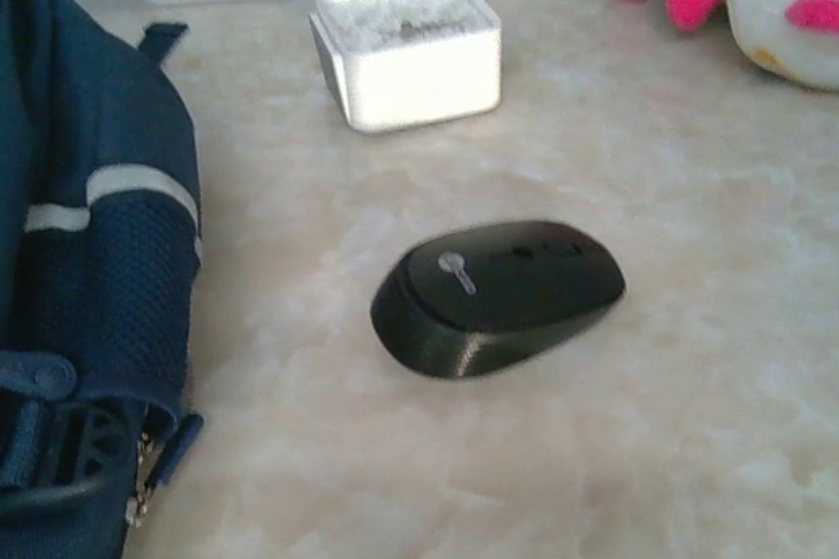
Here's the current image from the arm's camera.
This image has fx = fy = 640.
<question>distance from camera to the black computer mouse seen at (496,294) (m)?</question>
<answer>0.223 m from the camera.</answer>
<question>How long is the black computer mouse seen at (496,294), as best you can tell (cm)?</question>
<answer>Best guess, 9.6 cm.</answer>
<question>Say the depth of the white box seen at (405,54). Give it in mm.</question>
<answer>311 mm, roughly.</answer>
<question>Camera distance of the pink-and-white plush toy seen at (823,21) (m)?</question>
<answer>Estimated at 0.288 m.</answer>
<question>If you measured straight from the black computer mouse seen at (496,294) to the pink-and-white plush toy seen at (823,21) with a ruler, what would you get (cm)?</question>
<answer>Close to 21.7 cm.</answer>
